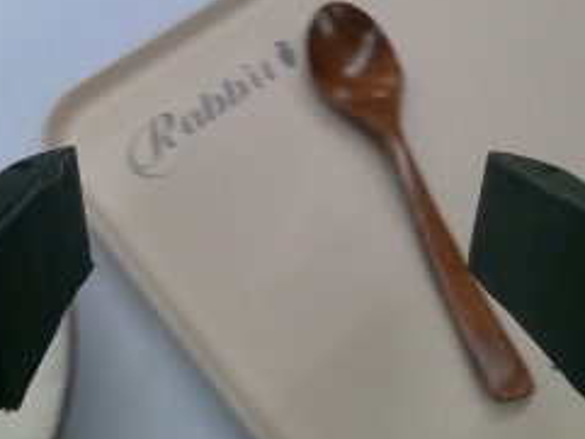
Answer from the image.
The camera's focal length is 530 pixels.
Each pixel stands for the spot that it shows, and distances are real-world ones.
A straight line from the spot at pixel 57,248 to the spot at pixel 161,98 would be eighteen centimetres long.
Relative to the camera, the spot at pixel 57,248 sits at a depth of nine centimetres.
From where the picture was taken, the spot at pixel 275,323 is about nineteen centimetres away.
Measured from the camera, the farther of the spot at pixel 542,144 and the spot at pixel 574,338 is the spot at pixel 542,144.
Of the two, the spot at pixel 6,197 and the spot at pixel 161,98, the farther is the spot at pixel 161,98.
